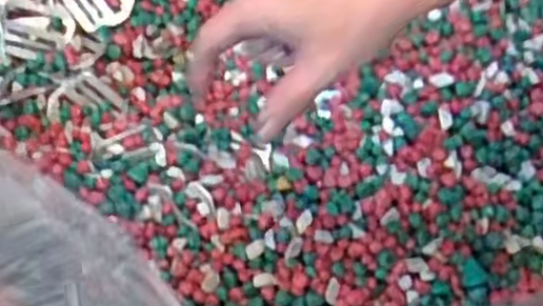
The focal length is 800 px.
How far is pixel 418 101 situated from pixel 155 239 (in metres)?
0.22

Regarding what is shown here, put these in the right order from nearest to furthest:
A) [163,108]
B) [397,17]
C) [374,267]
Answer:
[397,17] → [374,267] → [163,108]

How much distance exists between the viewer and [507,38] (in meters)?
0.65

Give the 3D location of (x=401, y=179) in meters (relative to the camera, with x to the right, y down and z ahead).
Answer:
(0.091, 0.019, 0.579)

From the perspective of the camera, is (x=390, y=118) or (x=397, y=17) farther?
(x=390, y=118)

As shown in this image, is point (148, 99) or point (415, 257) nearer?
point (415, 257)

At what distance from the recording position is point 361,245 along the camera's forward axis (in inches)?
22.16

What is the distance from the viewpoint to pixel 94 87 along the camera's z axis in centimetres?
60.9

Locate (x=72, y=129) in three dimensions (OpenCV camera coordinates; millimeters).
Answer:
(-150, -17, 592)

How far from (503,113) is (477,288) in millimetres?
135

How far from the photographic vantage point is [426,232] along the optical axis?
579mm

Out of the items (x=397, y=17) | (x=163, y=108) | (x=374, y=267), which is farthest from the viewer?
(x=163, y=108)

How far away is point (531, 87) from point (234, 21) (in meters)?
0.32

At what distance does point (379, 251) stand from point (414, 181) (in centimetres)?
5.7

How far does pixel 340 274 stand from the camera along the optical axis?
564mm

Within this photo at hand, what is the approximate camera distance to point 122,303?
57.2cm

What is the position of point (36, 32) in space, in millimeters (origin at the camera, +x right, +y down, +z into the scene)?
(-190, -98, 632)

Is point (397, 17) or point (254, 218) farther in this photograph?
point (254, 218)

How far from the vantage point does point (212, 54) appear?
42.3 cm

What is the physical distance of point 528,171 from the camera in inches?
24.47

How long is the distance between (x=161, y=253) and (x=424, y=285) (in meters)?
0.19

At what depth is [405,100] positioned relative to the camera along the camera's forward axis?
1.978 feet

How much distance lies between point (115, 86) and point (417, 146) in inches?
9.52
